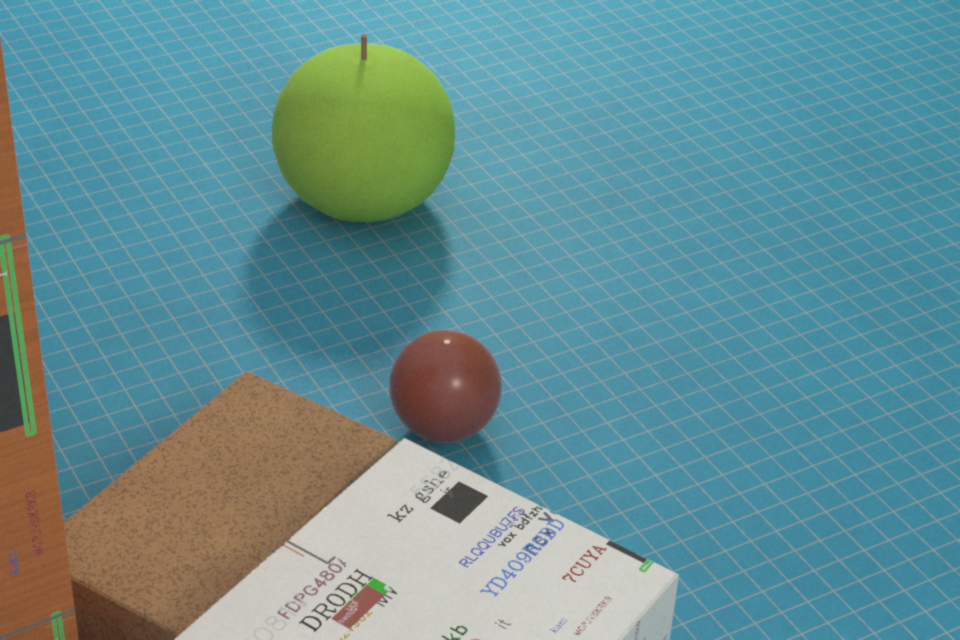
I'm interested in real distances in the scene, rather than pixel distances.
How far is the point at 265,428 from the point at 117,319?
125 mm

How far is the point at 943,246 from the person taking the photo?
2.576ft

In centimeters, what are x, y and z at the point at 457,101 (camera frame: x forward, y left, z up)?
(86.2, 1.0, 9.9)

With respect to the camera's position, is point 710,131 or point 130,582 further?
point 710,131

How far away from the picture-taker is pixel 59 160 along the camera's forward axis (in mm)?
811

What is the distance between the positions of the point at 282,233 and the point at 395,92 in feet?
0.257

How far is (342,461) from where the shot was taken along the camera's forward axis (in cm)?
61.4

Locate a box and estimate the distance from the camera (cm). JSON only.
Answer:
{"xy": [209, 508], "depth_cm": 59.5}

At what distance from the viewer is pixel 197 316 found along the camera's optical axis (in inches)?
28.66

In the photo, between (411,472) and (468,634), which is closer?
(468,634)

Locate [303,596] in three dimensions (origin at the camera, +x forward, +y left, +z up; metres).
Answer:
(0.530, 0.049, -0.077)

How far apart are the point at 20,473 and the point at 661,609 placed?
185mm

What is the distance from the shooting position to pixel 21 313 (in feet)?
1.487

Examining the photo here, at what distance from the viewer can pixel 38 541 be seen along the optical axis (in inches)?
19.54

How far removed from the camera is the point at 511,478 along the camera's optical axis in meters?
0.661

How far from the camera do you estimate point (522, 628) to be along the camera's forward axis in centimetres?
52.3

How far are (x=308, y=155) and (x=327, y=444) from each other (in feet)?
0.535

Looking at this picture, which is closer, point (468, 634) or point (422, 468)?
point (468, 634)
